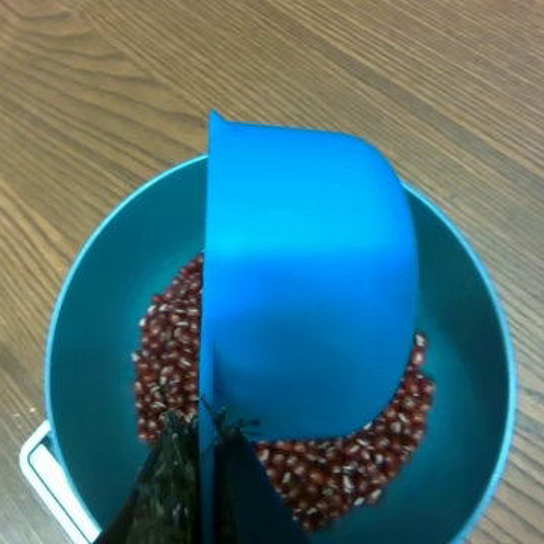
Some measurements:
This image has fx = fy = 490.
### which one closer to camera, the small blue scoop at x=312, y=250 or the bowl at x=147, y=241?
small blue scoop

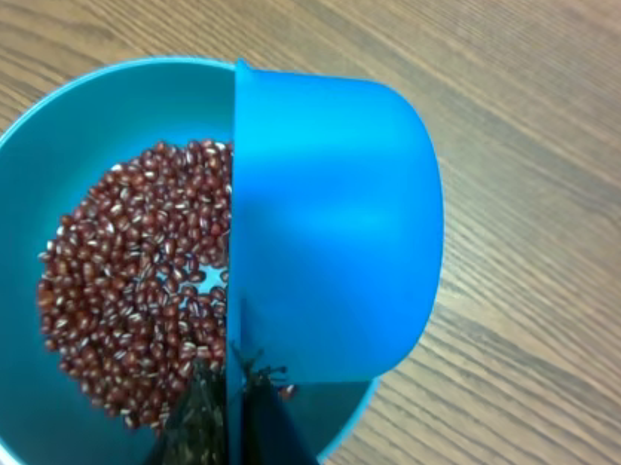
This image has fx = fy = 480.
### which one closer to camera, the small blue scoop at x=337, y=235 or the bowl at x=149, y=100?
small blue scoop

